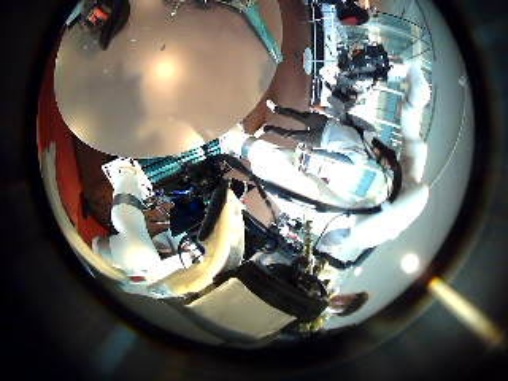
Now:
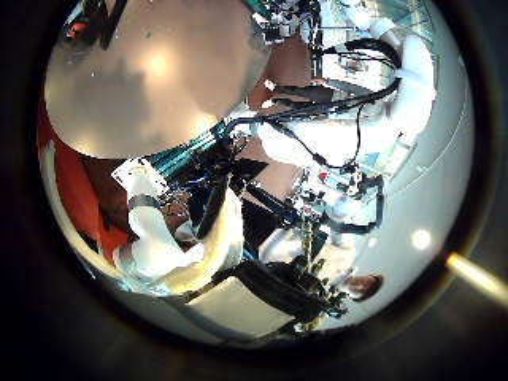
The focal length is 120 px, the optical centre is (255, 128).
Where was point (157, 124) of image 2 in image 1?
[155, 130]
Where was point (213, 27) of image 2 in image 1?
[222, 50]
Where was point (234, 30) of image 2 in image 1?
[241, 56]
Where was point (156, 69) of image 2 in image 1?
[163, 79]
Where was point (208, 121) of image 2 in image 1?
[203, 136]
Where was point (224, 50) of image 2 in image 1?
[229, 72]
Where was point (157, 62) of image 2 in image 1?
[165, 73]
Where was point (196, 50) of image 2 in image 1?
[203, 68]
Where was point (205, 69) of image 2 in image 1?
[209, 87]
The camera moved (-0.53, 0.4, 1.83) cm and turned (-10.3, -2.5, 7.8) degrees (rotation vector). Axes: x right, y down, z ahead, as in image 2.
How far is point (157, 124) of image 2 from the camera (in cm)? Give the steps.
Same point in image 1: (155, 130)
Lens distortion: too large to triangulate
Depth by eye ≈ 24.9 cm
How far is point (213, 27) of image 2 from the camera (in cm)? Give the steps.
Same point in image 1: (222, 50)
Lens distortion: too large to triangulate
Depth by eye ≈ 26.8 cm
